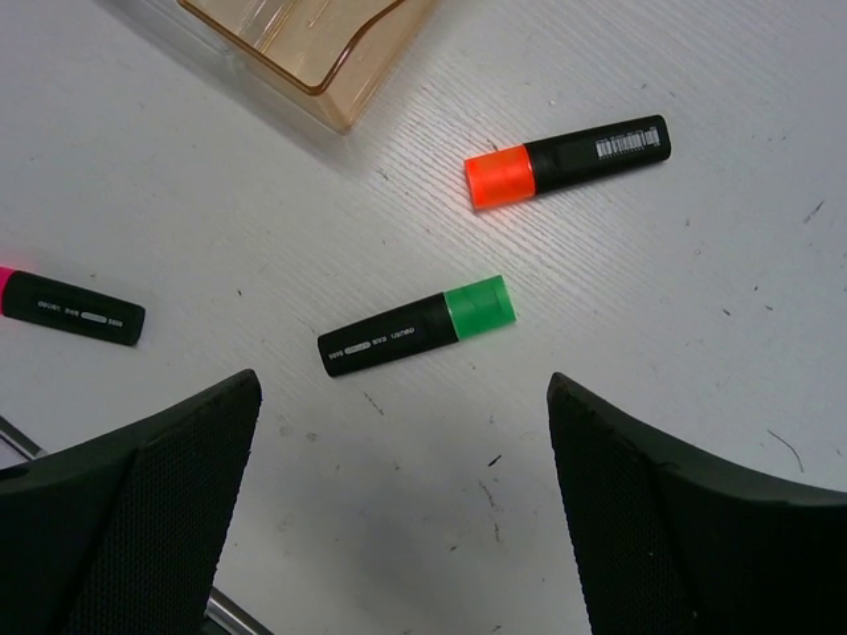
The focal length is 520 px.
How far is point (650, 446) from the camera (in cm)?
9.2
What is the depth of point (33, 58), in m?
0.292
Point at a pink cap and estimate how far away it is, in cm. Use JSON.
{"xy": [4, 271], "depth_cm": 28.5}
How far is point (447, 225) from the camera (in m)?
0.281
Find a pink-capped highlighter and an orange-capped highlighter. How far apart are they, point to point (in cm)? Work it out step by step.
Pink-capped highlighter: pixel (31, 298), depth ~ 28.2 cm
Orange-capped highlighter: pixel (512, 175), depth ~ 26.3 cm
Offset across the image ~ 26.8 cm
Depth offset = 28.2 - 26.3 = 1.9 cm
Total distance = sqrt(offset across the image**2 + depth offset**2) = sqrt(26.8**2 + 1.9**2) = 26.9 cm
